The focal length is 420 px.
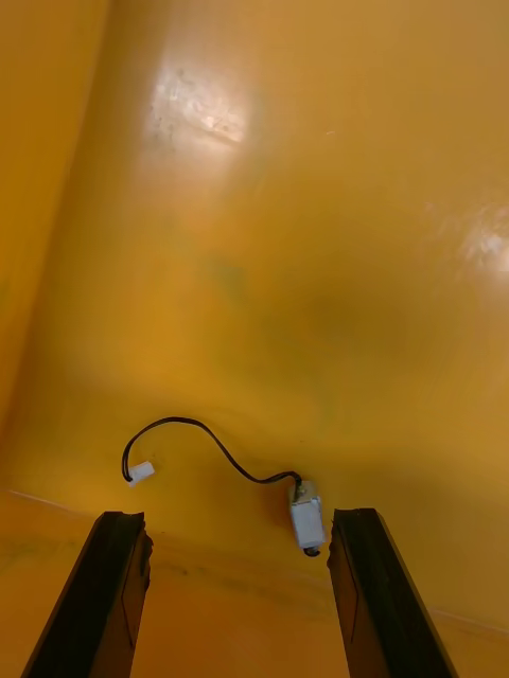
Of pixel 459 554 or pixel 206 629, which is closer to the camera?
pixel 206 629

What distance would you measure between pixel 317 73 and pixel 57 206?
0.081 metres

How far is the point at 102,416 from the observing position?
0.138 m

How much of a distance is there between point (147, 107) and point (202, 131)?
16mm

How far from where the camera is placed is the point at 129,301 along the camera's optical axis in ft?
0.418

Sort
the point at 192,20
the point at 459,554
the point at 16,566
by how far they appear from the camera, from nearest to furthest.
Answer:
the point at 192,20, the point at 16,566, the point at 459,554

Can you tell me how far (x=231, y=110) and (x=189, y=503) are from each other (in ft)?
0.423

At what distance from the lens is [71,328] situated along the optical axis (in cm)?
12.9

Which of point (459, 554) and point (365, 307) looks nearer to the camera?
point (365, 307)

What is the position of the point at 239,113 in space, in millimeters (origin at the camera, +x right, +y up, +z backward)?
(-1, 59, -113)

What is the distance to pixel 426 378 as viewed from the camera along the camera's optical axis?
13.8 cm

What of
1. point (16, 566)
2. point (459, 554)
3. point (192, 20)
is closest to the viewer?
point (192, 20)

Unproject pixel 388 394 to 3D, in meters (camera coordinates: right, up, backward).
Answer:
(0.048, -0.022, -0.140)

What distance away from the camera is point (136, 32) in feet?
0.350

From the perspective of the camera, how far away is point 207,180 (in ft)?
0.386

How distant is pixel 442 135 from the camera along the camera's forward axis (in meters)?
0.116

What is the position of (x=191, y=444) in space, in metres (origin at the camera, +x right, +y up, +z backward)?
(-0.018, -0.040, -0.143)

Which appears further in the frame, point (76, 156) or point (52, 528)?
point (52, 528)

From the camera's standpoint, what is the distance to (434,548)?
159mm

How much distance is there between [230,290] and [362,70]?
70mm

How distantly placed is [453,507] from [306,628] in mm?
69

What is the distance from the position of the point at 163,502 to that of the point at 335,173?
12.4 cm

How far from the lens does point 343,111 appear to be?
114mm
